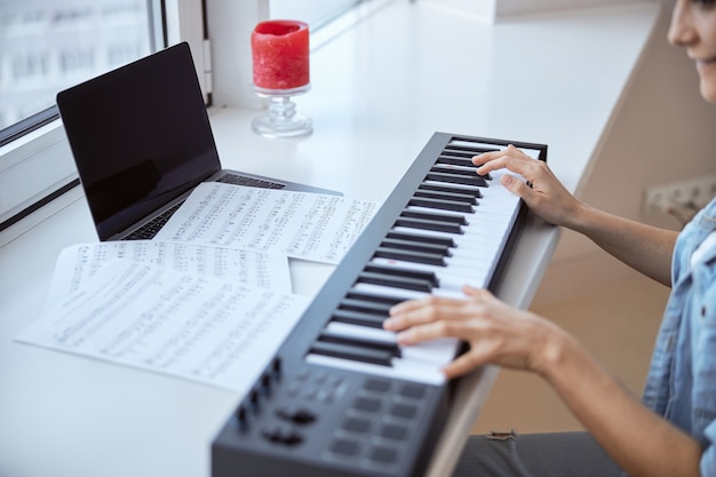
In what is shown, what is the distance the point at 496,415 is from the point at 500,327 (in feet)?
4.44

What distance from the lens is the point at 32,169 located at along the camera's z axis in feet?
4.24

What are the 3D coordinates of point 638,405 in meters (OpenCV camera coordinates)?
(0.26, 0.16, 0.92)

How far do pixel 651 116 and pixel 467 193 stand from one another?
1509 mm

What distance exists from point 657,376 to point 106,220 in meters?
0.66

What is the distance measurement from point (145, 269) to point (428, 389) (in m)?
0.41

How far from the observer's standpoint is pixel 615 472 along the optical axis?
1.24 m

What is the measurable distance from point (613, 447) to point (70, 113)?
69cm

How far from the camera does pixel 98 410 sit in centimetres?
90

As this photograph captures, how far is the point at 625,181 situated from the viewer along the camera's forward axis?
264cm

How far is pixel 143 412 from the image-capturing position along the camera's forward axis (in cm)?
89

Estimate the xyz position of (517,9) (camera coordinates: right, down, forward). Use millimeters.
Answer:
(360, -516, 2221)

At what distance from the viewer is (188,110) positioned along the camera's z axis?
1.31 metres

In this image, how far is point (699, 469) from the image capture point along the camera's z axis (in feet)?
2.95

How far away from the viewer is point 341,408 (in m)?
0.79

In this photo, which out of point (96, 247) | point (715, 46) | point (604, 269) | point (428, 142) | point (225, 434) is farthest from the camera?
point (604, 269)

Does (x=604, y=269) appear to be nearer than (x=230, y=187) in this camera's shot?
No

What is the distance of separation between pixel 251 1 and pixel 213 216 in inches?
21.4

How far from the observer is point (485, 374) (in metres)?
0.91

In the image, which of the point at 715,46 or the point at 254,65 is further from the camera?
the point at 254,65

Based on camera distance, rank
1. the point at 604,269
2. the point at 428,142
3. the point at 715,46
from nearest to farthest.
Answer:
the point at 715,46 → the point at 428,142 → the point at 604,269

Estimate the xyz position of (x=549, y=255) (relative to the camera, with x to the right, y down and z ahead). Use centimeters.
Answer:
(23, 2, 119)

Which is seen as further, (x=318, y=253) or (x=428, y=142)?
(x=428, y=142)
